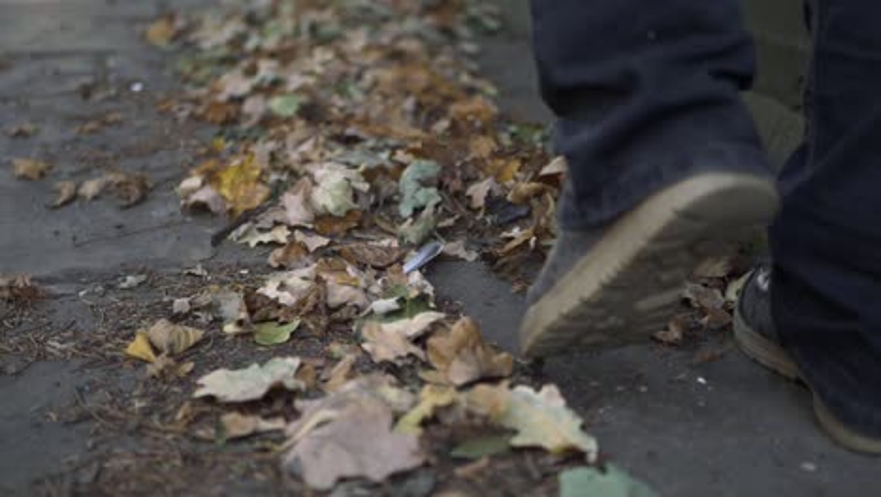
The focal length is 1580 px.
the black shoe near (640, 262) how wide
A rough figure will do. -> 0.1 meters
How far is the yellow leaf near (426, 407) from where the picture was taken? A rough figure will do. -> 1.4 meters
